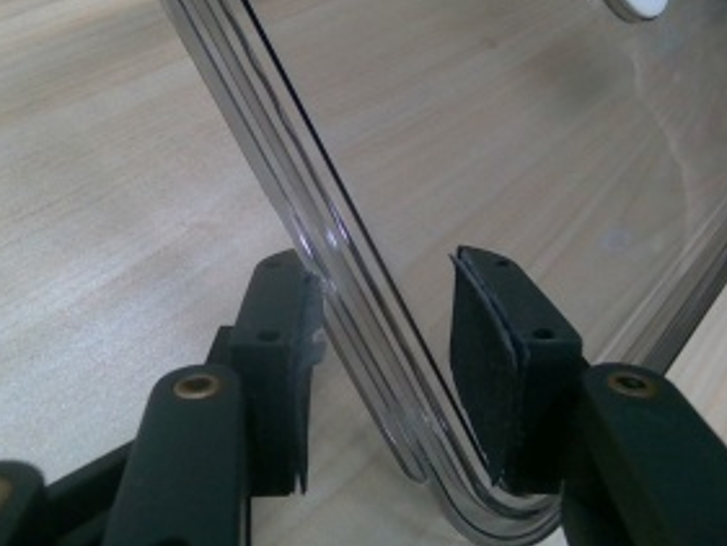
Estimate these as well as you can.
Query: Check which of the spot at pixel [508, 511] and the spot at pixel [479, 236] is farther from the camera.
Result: Probably the spot at pixel [479, 236].
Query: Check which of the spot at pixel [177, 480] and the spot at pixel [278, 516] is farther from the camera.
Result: Probably the spot at pixel [278, 516].
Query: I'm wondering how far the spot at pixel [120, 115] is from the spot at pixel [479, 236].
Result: Somewhere around 104 millimeters.
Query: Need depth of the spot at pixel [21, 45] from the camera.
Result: Close to 134 millimeters.
